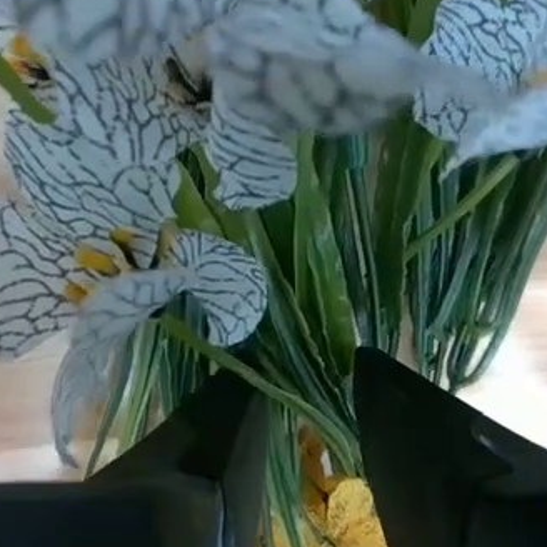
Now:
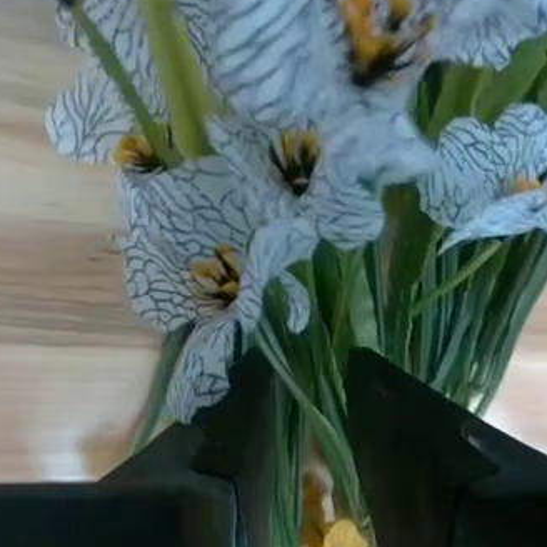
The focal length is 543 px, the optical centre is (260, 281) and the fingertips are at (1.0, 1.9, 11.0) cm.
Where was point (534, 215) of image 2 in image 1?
out of view
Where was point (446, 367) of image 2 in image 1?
[446, 303]
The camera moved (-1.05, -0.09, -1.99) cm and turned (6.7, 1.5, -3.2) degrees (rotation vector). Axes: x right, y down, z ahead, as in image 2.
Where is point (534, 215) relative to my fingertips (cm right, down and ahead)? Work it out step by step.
Match in image 1: out of view, so can't triangulate
Depth ≈ 11.2 cm
Right of the camera = (x - centre x) × depth / focal length = (534 - 260) × 11.2 / 543 = 5.7 cm
Down from the camera = (y - centre y) × depth / focal length = (215 - 281) × 11.2 / 543 = -1.4 cm
From the fingertips = (right, down, depth) - fingertips = (5.7, -1.4, 11.2) - (1.0, 1.9, 11.0) = (4.7, -3.3, 0.2) cm
Between the fingers? no
